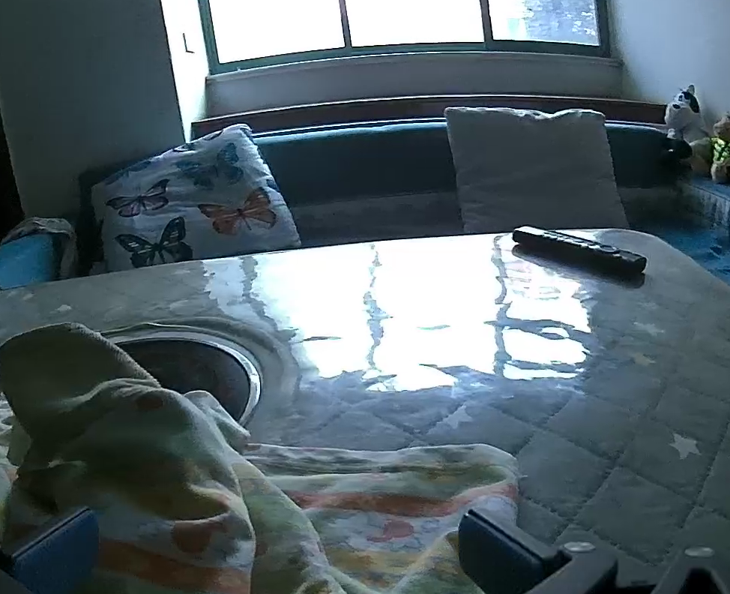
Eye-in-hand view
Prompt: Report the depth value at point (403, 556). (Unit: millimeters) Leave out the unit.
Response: 225

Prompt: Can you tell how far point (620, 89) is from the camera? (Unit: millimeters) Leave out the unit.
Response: 2611

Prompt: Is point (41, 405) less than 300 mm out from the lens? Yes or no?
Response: Yes.

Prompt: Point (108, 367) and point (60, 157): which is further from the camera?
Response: point (60, 157)

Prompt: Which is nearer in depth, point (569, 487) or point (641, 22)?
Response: point (569, 487)

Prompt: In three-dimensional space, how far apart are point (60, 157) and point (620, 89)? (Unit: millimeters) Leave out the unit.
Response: 2726

